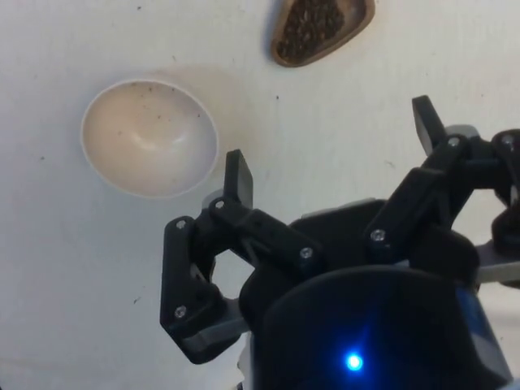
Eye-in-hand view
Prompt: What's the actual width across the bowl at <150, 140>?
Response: roughly 12 centimeters

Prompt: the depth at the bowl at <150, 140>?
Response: roughly 49 centimeters

